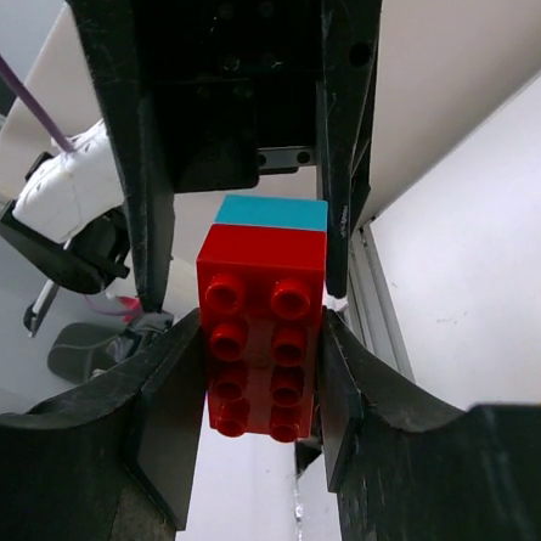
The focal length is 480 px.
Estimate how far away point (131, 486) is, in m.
0.074
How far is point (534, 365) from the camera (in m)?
0.458
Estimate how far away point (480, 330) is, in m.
0.526
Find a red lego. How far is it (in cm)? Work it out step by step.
Location: (261, 275)
Endpoints: (202, 329), (317, 337)
Size in the image = √((317 − 202)² + (337 − 329)²) = 115 px
Physical size ≈ 3.0 cm
Depth = focal length × physical size / size in the image = 480 × 3.0 / 115 = 12.5 cm
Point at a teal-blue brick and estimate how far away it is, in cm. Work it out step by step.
Location: (242, 210)
Endpoints: (220, 209), (326, 216)
Size in the image = √((326 − 220)² + (216 − 209)²) = 106 px
Physical size ≈ 3.0 cm
Depth = focal length × physical size / size in the image = 480 × 3.0 / 106 = 13.6 cm
